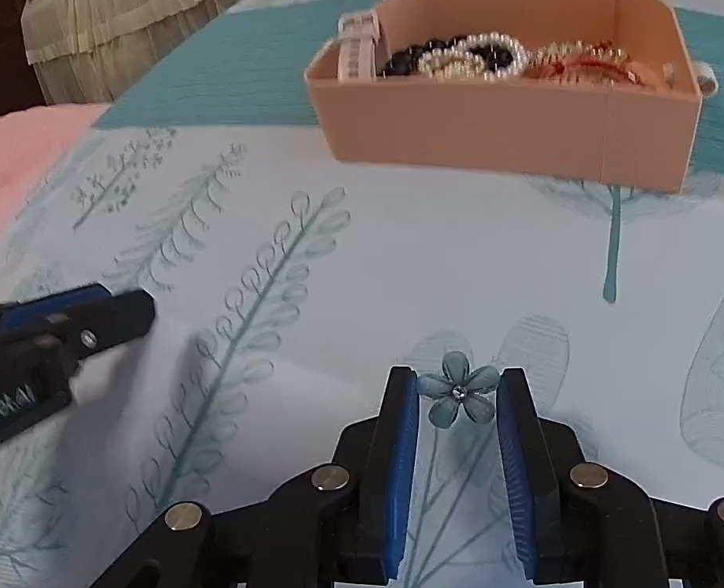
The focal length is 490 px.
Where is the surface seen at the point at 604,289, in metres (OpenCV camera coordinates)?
(0.087, -0.001, 0.160)

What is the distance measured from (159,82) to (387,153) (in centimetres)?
30.4

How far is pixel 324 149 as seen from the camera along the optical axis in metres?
0.257

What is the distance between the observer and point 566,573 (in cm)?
6.4

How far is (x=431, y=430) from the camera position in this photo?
0.491 feet

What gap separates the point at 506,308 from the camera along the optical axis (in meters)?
0.168

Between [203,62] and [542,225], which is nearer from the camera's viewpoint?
[542,225]

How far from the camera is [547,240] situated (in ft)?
0.592

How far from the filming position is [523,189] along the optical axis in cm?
20.1

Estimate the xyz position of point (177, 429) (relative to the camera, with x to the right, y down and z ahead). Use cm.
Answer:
(-7.3, 5.2, 17.6)

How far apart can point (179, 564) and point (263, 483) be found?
9.2 cm

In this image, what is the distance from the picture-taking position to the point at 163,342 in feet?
0.670

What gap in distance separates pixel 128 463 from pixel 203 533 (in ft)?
0.411

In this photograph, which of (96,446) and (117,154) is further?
(117,154)

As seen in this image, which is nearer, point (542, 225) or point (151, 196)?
point (542, 225)

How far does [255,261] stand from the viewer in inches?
8.58

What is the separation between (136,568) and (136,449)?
126 mm
